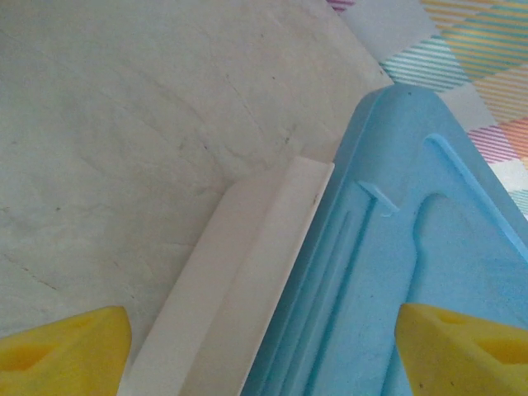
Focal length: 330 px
1. What's the approach-axis offset to the blue lid from the fingertips?
(A) 5.6 cm
(B) 10.9 cm
(A) 5.6 cm
2. In which lateral direction, left or right, does the blue lid sit relative to the gripper?
(A) right
(B) left
(A) right
